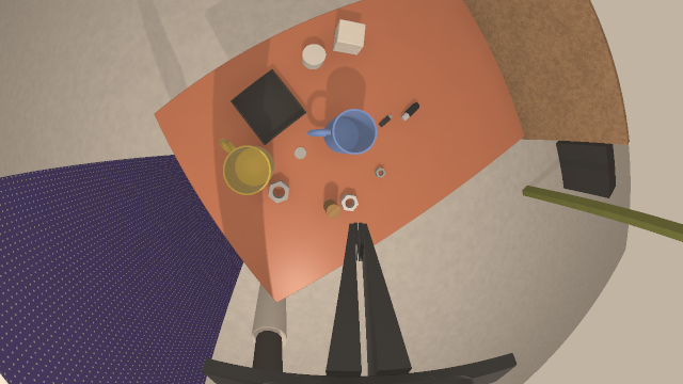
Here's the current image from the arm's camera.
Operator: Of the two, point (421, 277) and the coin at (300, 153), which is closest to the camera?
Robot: coin at (300, 153)
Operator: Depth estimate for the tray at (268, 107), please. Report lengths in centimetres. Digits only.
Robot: 46.9
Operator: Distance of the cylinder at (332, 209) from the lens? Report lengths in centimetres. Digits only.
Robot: 48.4
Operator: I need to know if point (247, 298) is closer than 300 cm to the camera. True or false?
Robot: true
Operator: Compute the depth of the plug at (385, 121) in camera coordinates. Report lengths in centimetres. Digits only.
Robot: 51.8
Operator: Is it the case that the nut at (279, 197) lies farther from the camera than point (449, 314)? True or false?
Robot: false
